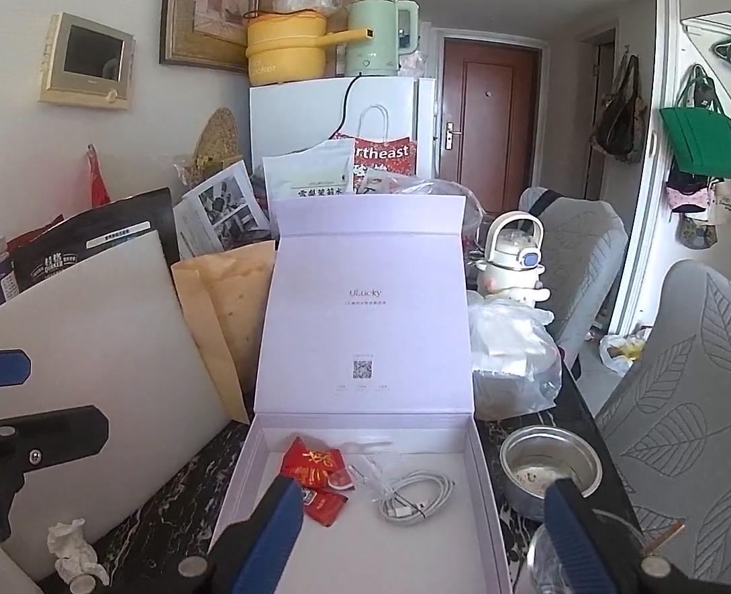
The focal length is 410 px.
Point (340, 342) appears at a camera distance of 436 mm.
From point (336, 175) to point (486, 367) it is 552 mm.
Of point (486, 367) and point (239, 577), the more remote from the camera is point (486, 367).
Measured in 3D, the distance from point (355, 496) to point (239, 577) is 328 mm.
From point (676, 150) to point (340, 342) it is 1812 mm.
